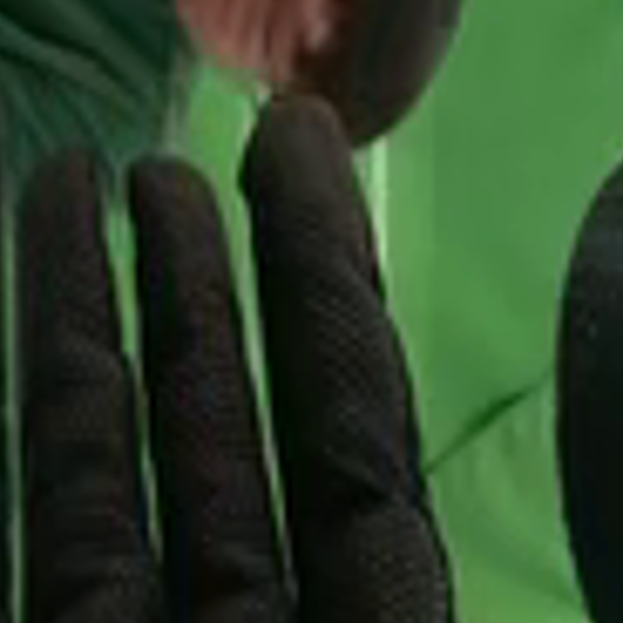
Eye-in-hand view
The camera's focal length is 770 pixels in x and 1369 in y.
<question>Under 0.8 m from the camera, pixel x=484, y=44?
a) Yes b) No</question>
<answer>b</answer>
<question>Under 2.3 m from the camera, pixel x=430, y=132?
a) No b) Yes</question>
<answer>b</answer>
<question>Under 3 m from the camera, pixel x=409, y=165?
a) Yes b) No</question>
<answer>a</answer>
